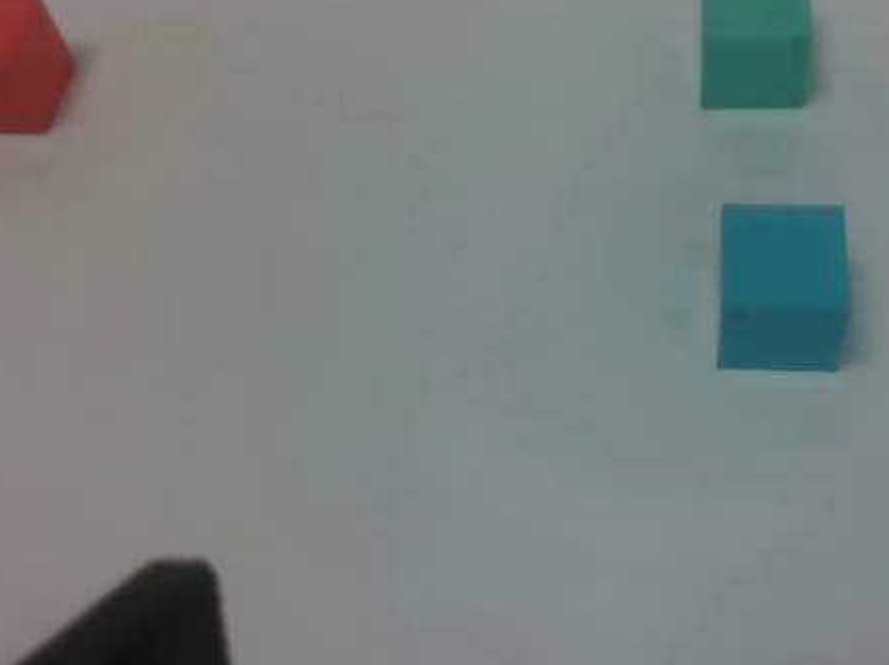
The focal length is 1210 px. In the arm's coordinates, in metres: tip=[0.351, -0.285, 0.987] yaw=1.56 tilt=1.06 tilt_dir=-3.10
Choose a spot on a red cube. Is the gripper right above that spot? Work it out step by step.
Red cube: at (4, 60)
Spot straight below the gripper: below the picture
Gap right in the picture ≈ -0.228 m
Gap up in the picture ≈ 0.305 m
Picture right, in the arm's axes = (cos(yaw), sin(yaw)) = (cos(1.56), sin(1.56)) = (0.011, 1.000)
Picture up, in the arm's axes = (-sin(yaw), cos(yaw)) = (-1.000, 0.011)
Move = gap right * picture right + gap up * picture up = -0.228 * (0.011, 1.000) + 0.305 * (-1.000, 0.011) = (-0.308, -0.225) m
Target = tip + move = (0.351, -0.285) + (-0.308, -0.225) = (0.043, -0.510) m
Distance to move = sqrt((-0.308)^2 + (-0.225)^2) = 0.381 m
Lined up (within 0.02 m)? 0.381 >= 0.02, so no
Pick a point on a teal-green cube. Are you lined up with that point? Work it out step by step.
Teal-green cube: at (758, 34)
Spot straight below the gripper: below the picture
Gap right in the picture ≈ 0.051 m
Gap up in the picture ≈ 0.298 m
Picture right, in the arm's axes = (cos(yaw), sin(yaw)) = (cos(1.56), sin(1.56)) = (0.011, 1.000)
Picture up, in the arm's axes = (-sin(yaw), cos(yaw)) = (-1.000, 0.011)
Move = gap right * picture right + gap up * picture up = 0.051 * (0.011, 1.000) + 0.298 * (-1.000, 0.011) = (-0.297, 0.054) m
Target = tip + move = (0.351, -0.285) + (-0.297, 0.054) = (0.054, -0.231) m
Distance to move = sqrt((-0.297)^2 + 0.054^2) = 0.302 m
Lined up (within 0.02 m)? 0.302 >= 0.02, so no
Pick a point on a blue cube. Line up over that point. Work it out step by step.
Blue cube: at (784, 286)
Spot straight below the gripper: below the picture
Gap right in the picture ≈ 0.047 m
Gap up in the picture ≈ 0.185 m
Picture right, in the arm's axes = (cos(yaw), sin(yaw)) = (cos(1.56), sin(1.56)) = (0.011, 1.000)
Picture up, in the arm's axes = (-sin(yaw), cos(yaw)) = (-1.000, 0.011)
Move = gap right * picture right + gap up * picture up = 0.047 * (0.011, 1.000) + 0.185 * (-1.000, 0.011) = (-0.184, 0.049) m
Target = tip + move = (0.351, -0.285) + (-0.184, 0.049) = (0.167, -0.236) m
Distance to move = sqrt((-0.184)^2 + 0.049^2) = 0.190 m
Lined up to begin with (within 0.02 m)? 0.190 >= 0.02, so no
